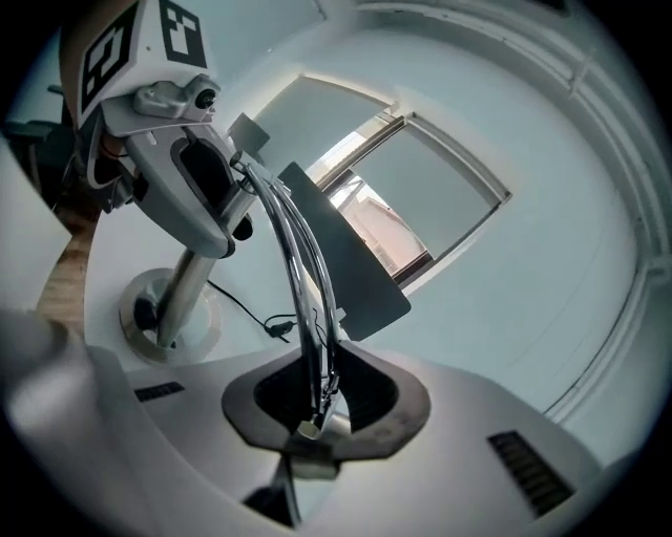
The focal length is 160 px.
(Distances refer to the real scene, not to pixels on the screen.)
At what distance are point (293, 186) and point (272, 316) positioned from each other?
1.852ft

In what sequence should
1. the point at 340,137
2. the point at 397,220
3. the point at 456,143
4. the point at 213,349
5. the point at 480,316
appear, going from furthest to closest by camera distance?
the point at 397,220
the point at 340,137
the point at 456,143
the point at 480,316
the point at 213,349

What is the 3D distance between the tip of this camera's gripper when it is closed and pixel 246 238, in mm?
115

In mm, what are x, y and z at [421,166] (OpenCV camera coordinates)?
(463, -536, 706)

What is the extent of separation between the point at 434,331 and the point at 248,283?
24.20 inches

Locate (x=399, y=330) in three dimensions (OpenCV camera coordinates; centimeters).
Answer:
(23.5, 23.8, 53.3)

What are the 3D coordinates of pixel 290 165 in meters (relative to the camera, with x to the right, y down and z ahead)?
(-0.215, -0.484, 0.672)

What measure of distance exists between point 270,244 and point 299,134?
0.924 m

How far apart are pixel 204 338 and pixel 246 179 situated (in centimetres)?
23.3

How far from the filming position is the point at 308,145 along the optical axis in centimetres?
88.5

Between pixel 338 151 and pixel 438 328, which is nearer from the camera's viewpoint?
pixel 438 328

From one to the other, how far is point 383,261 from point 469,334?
2.258 ft

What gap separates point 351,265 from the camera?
53.8cm

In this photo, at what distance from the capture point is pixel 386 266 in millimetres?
1046

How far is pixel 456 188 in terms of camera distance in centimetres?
64.5

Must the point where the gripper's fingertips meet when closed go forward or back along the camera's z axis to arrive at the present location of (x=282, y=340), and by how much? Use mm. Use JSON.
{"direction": "forward", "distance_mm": 218}

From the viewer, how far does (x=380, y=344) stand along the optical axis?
0.551 metres

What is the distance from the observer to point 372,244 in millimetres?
1092

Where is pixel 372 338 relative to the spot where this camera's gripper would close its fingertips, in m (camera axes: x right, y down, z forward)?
(0.147, 0.221, 0.454)

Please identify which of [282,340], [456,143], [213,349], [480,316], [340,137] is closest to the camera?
[213,349]

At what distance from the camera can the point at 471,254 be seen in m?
0.461

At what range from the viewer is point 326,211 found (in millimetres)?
584

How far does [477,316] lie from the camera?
444 mm

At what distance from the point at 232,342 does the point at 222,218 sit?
9.12 inches

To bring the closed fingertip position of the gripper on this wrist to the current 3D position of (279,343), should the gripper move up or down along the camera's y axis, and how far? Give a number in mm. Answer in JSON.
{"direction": "down", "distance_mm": 115}

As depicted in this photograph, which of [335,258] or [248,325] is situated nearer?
[248,325]

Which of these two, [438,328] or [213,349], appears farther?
[438,328]
